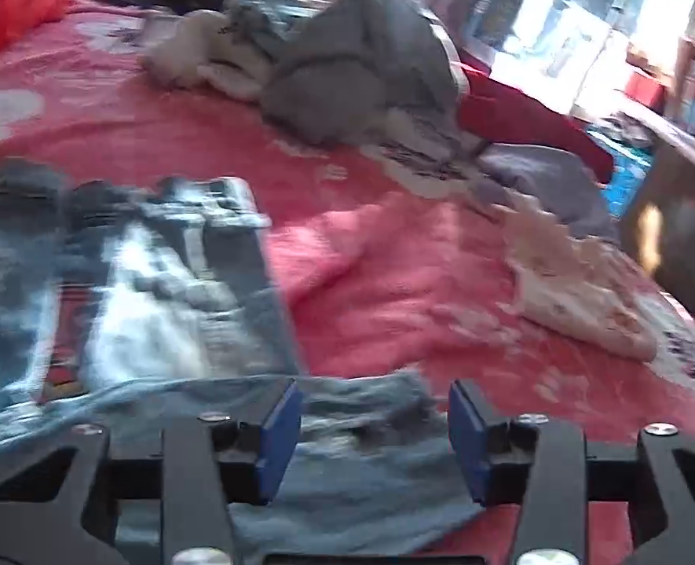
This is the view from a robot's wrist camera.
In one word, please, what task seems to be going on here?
Folding

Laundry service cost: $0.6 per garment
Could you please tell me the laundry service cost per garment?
$0.6 per garment

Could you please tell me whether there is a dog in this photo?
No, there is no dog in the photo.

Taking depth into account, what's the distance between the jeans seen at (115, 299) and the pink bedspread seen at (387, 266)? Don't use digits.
twenty-four centimetres

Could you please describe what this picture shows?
A two-jawed gripper is held over a red, patterned cover with denim clothing spread in front of it and other fabric items heaped further back.

